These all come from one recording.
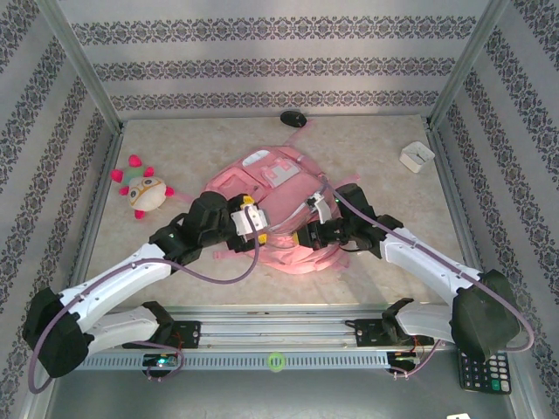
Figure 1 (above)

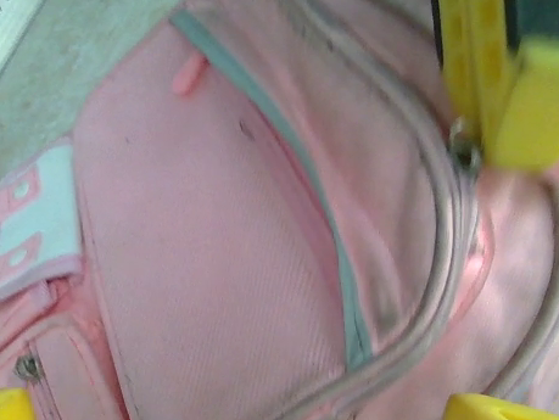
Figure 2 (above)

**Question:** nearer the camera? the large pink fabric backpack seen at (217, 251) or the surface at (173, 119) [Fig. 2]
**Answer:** The large pink fabric backpack seen at (217, 251).

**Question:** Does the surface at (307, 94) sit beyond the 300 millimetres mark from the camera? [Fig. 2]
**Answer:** Nope.

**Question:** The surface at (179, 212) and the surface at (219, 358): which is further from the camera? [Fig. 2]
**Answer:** The surface at (179, 212).

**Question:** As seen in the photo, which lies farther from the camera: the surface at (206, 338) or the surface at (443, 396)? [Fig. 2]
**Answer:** The surface at (206, 338).

